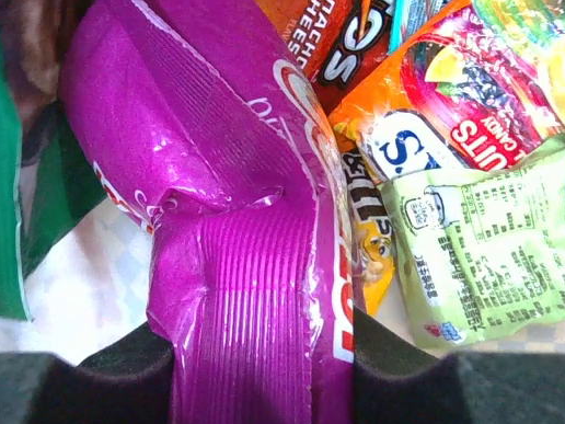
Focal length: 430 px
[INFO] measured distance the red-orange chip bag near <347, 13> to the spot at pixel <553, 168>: 0.114 m
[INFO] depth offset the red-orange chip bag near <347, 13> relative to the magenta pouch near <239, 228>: 0.120 m
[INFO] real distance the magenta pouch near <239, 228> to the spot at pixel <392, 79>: 0.152 m
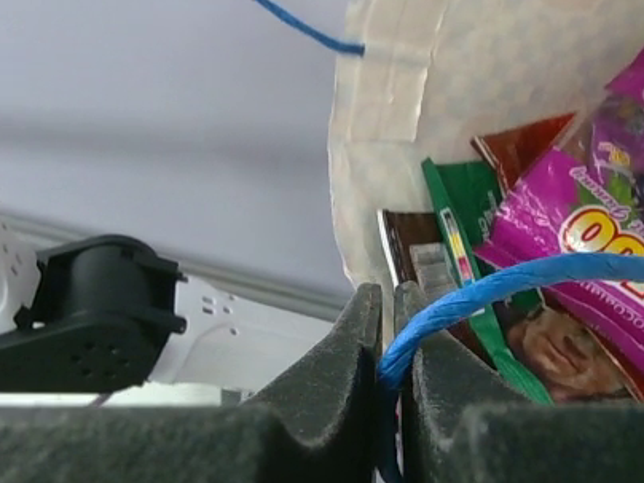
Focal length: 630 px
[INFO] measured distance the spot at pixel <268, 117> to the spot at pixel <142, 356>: 0.331 m
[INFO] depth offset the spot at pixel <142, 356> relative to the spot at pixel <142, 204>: -0.338 m
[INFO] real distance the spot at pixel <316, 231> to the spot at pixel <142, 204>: 0.212 m
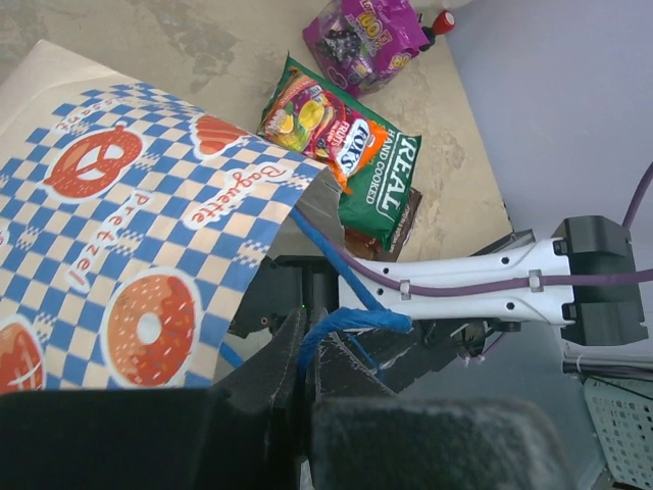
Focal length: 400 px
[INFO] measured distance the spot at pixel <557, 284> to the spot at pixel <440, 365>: 0.411 m
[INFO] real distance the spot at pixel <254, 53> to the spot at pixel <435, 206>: 0.394 m
